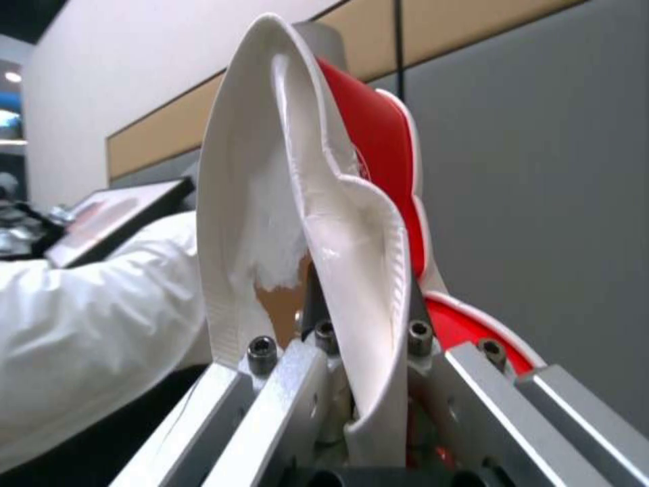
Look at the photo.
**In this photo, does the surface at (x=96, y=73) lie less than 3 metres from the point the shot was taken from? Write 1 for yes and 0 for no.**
1

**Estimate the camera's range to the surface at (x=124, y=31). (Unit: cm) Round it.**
200

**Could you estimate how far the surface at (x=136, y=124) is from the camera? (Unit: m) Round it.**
1.97

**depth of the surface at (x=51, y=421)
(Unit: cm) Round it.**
55

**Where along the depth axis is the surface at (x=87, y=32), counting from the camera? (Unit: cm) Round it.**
232

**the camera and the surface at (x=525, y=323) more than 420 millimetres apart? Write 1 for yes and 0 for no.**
1

